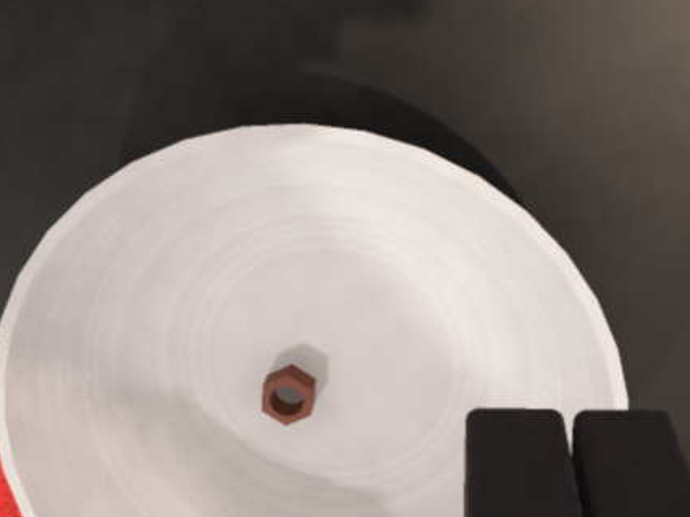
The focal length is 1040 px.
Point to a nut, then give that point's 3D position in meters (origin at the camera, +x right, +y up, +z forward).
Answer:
(283,407), at (-0.016, -0.039, 0.279)

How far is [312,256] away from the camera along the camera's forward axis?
0.874 feet

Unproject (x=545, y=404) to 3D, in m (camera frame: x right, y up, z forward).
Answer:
(0.050, -0.037, 0.258)

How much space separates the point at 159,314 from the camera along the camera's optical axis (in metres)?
0.273

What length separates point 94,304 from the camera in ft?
0.851

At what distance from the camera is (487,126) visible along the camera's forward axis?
253 mm

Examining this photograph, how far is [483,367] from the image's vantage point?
27.0cm

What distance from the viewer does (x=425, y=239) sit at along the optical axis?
0.257 meters

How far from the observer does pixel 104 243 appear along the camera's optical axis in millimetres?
247

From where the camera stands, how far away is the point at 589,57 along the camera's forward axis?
244mm

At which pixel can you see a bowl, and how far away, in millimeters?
(248, 298), 273 millimeters
